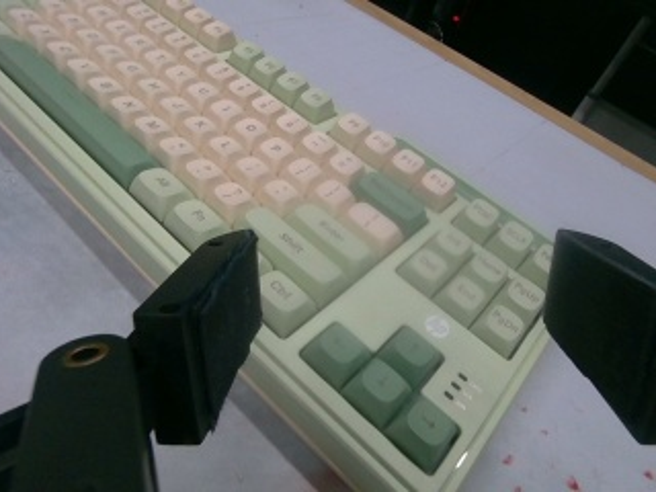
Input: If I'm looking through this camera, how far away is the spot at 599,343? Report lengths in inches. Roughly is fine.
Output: 3 inches.
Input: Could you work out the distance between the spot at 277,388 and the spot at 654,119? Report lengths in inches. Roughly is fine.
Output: 66 inches.
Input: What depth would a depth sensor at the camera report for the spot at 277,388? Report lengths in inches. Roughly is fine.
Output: 6 inches.
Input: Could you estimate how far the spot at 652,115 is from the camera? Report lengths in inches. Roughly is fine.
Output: 53 inches.
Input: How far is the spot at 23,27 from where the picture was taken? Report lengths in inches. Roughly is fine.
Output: 10 inches.
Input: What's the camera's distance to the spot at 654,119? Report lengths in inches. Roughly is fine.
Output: 53 inches.
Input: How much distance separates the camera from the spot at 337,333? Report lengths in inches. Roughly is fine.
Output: 6 inches.
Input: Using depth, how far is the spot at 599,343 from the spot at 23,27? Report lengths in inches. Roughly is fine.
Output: 12 inches.
